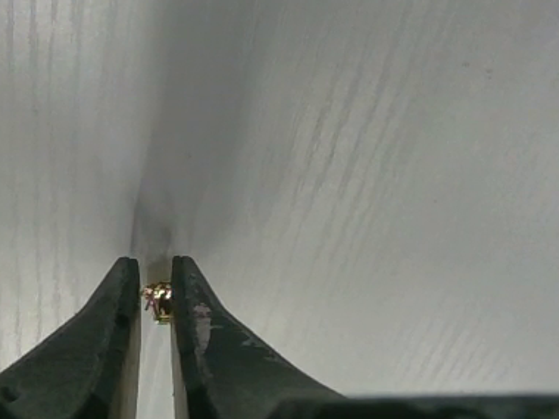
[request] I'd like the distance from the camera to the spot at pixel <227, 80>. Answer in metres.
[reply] 0.13 m.
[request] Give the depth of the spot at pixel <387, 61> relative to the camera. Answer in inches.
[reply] 5 in.
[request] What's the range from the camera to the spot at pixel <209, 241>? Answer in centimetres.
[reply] 15 cm.
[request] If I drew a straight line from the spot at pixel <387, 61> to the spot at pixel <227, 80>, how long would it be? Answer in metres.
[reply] 0.03 m.
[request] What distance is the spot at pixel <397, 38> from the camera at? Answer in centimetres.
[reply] 13 cm.
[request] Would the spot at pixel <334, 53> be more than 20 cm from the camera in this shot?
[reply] No.
